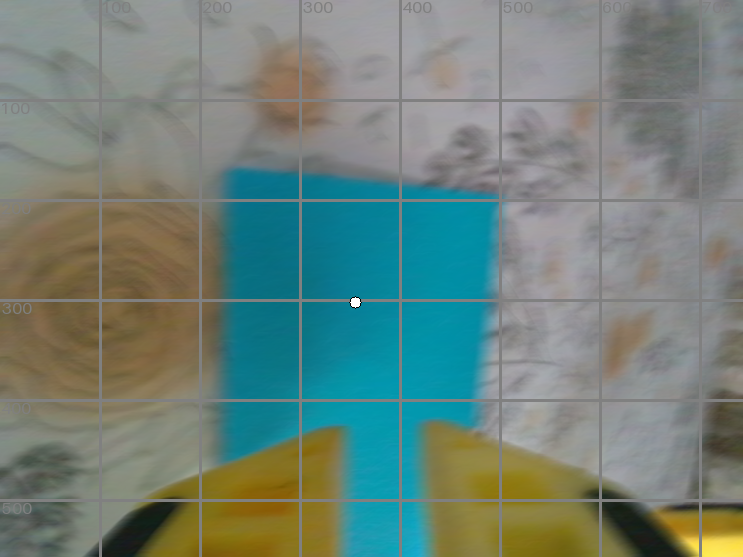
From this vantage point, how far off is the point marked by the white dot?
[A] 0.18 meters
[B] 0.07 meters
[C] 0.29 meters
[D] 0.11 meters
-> D
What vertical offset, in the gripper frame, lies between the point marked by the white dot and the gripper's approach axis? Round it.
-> up 0.02 meters
